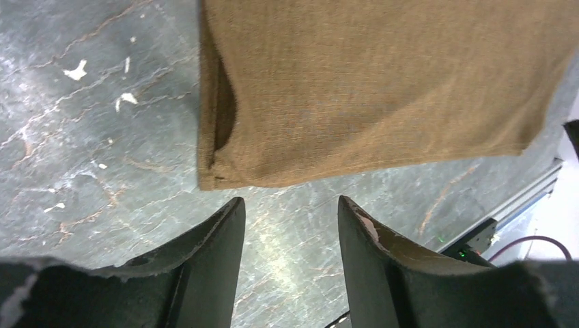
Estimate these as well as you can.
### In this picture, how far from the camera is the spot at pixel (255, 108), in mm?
198

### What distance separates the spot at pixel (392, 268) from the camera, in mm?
64

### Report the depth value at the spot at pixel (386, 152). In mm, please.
283

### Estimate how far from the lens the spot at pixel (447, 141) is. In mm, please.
327

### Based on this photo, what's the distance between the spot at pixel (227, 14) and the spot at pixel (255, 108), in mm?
58

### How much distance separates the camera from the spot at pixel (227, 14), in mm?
166

